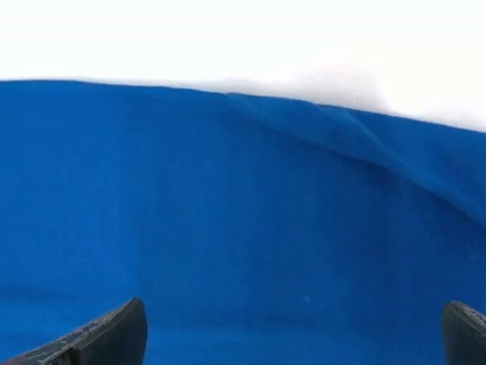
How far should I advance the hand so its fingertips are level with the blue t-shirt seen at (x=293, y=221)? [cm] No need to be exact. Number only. 6
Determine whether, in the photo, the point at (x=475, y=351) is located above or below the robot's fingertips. below
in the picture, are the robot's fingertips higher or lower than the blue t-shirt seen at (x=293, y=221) lower
